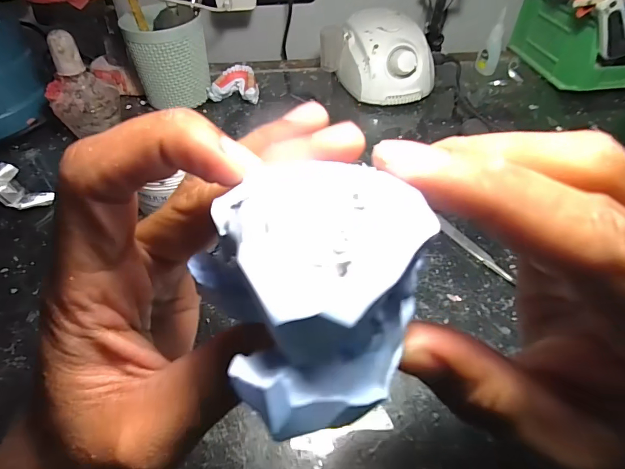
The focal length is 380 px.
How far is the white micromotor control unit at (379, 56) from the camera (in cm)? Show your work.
Edge pixels: (335, 72), (434, 72)
Physical span ~ 13.2 cm
Span in the image = 434 - 335 = 99 px
Depth = focal length * physical span / span in the image = 380 * 13.2 / 99 = 50.7 cm
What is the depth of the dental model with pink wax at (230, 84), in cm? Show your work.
Edge pixels: (207, 89), (259, 89)
Physical span ~ 7.0 cm
Span in the image = 259 - 207 = 52 px
Depth = focal length * physical span / span in the image = 380 * 7.0 / 52 = 51.2 cm
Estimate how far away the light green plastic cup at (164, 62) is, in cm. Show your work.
Edge pixels: (161, 3), (161, 109)
Physical span ~ 13.6 cm
Span in the image = 109 - 3 = 106 px
Depth = focal length * physical span / span in the image = 380 * 13.6 / 106 = 48.8 cm
